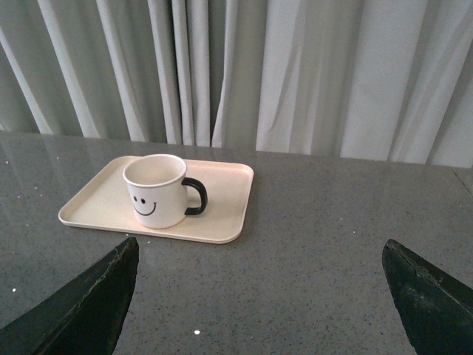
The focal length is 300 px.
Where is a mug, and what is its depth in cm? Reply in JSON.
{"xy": [155, 190], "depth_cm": 41.0}
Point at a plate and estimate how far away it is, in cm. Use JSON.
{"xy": [221, 200], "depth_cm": 52.3}
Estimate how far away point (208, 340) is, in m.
0.312
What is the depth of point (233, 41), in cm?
55.5
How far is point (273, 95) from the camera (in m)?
0.591
